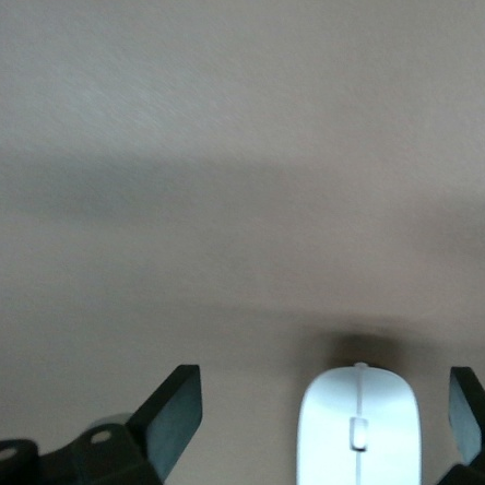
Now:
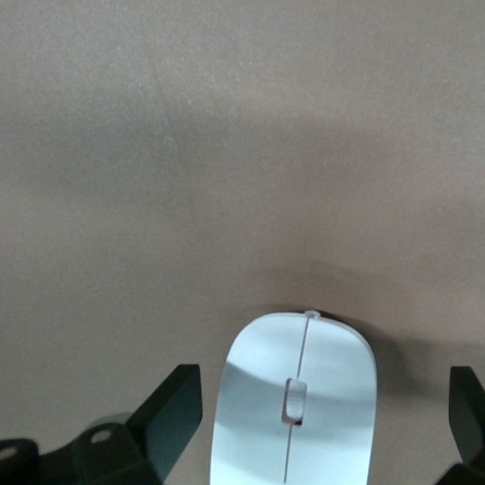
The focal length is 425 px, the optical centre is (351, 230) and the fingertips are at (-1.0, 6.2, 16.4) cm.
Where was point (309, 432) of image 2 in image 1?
[372, 457]
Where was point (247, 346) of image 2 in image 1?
[316, 397]
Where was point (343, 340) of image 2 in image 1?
[389, 383]
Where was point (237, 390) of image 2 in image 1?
[313, 431]
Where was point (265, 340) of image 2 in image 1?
[329, 390]
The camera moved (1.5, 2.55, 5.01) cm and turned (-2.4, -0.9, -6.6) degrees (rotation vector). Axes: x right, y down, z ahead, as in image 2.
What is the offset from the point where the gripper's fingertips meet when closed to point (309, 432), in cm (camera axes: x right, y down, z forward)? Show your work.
In image 1: (372, 457)
Lens distortion: small
Corrected for the turn = (372, 457) rotated by (2.4, 0.9, 6.6) degrees = (353, 436)
Disparity in x = 353 − 309 = 44 px
Pixels from centre = 353 − 351 = 2 px
Depth = (focal length × move right − pixels from centre × move ahead) ÷ disparity = (425 × 1.5 − 2 × 5.01) ÷ 44 = (637.5 − 10.02) ÷ 44 = 627.48 ÷ 44 = 14.3 cm
Right of the camera = (x − centre x) × depth ÷ focal length = (309 − 351) × 14.3 ÷ 425 = -1.4 cm
Down from the camera = (y − centre y) × depth ÷ focal length = (432 − 230) × 14.3 ÷ 425 = 6.8 cm
From the fingertips = (right, down, depth) − fingertips = (-1.4, 6.8, 14.3) − (-1.0, 6.2, 16.4) = (-0.4, 0.6, -2.1) cm
Between the fingers? yes
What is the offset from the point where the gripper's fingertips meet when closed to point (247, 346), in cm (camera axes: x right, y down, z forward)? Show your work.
In image 1: (316, 397)
Lens distortion: small
Corrected for the turn = (316, 397) rotated by (2.4, 0.9, 6.6) degrees = (306, 372)
Disparity in x = 306 − 247 = 59 px
Pixels from centre = 306 − 351 = -45 px
Depth = (focal length × move right − pixels from centre × move ahead) ÷ disparity = (425 × 1.5 − (-45) × 5.01) ÷ 59 = (637.5 − (-225.45)) ÷ 59 = 862.95 ÷ 59 = 14.6 cm
Right of the camera = (x − centre x) × depth ÷ focal length = (247 − 351) × 14.6 ÷ 425 = -3.6 cm
Down from the camera = (y − centre y) × depth ÷ focal length = (346 − 230) × 14.6 ÷ 425 = 4.0 cm
From the fingertips = (right, down, depth) − fingertips = (-3.6, 4.0, 14.6) − (-1.0, 6.2, 16.4) = (-2.6, -2.2, -1.8) cm
Between the fingers? no
